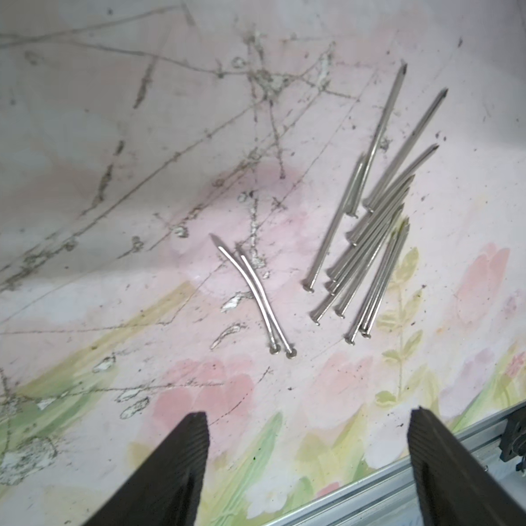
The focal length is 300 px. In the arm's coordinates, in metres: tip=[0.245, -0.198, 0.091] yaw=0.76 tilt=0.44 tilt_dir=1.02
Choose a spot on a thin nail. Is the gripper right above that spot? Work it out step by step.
Thin nail: pixel (347, 191)
Going straight down, the gripper lands at: (248, 310)
Offset right in the image ≈ 0.057 m
Offset up in the image ≈ 0.056 m
Image right, in the arm's axes = (cos(yaw), sin(yaw)) = (cos(0.76), sin(0.76)) = (0.725, 0.689)
Image up, in the arm's axes = (-sin(yaw), cos(yaw)) = (-0.689, 0.725)
Move = offset right · image right + offset up · image up = 0.057 · (0.725, 0.689) + 0.056 · (-0.689, 0.725) = (0.003, 0.080) m
Target = tip + move = (0.245, -0.198) + (0.003, 0.080) = (0.248, -0.118) m
Distance to move = √(0.003² + 0.080²) = 0.080 m
Lined up (within 0.02 m)? 0.080 ≥ 0.02, so no
